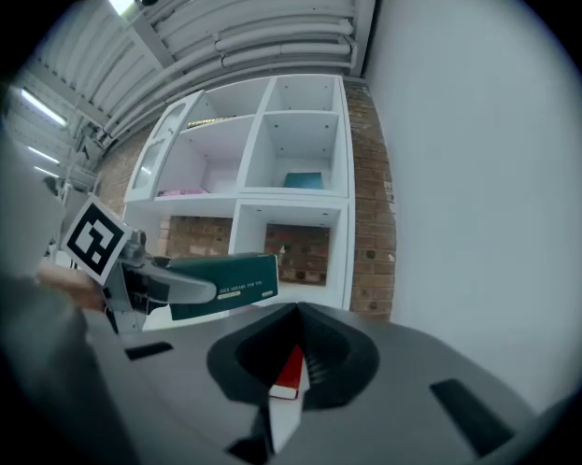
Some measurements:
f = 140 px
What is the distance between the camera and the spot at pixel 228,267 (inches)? 6.8 in
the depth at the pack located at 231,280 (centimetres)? 17.3 cm
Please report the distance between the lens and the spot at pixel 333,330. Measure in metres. 0.064 m
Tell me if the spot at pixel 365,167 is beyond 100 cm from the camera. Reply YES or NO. NO
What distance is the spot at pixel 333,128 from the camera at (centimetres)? 43.1 cm
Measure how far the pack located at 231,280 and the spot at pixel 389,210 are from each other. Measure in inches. 28.5 in
